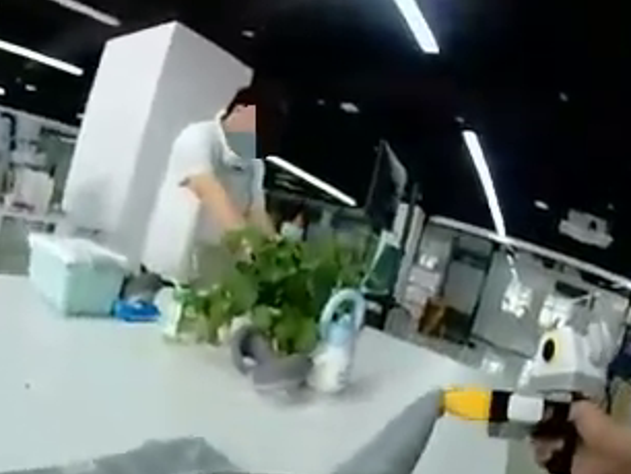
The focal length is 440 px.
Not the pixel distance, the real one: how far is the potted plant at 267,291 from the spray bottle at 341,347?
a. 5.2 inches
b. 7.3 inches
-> b
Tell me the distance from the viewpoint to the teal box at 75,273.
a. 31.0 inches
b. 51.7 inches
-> a
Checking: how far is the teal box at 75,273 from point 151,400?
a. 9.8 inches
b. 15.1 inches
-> b
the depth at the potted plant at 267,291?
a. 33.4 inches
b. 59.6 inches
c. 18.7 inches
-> a
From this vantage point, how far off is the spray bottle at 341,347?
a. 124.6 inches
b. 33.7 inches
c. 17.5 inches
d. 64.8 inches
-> b
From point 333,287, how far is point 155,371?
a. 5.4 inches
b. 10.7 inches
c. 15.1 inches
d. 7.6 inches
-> c
